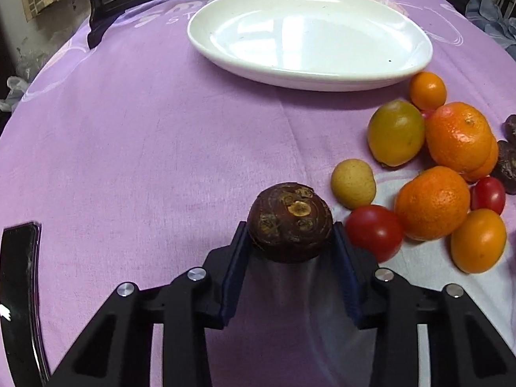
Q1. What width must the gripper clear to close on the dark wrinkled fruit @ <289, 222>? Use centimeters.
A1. approx. 3.9 cm

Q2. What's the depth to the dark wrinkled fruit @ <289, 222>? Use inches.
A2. approx. 4.1 in

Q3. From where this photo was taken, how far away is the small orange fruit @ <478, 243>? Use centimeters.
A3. approx. 9.6 cm

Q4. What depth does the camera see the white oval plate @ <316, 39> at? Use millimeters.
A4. approx. 232 mm

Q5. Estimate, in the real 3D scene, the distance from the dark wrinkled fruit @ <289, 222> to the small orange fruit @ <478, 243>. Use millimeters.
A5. approx. 102 mm

